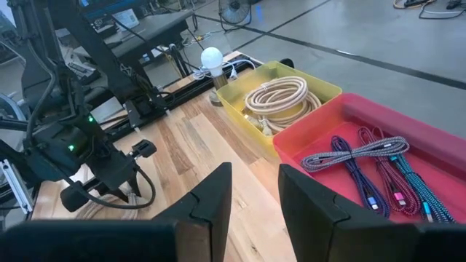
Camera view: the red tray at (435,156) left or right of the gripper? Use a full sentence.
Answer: The red tray lies to the gripper's right.
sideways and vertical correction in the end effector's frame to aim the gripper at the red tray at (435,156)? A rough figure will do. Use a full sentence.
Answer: The alignment correction needed for the red tray at (435,156) in the end effector's frame is 289 millimetres to the right and 100 millimetres down.
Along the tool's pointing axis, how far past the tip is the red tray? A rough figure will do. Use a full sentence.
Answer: In the pointing direction, the distance still to close between the jaws and the red tray is 223 millimetres.
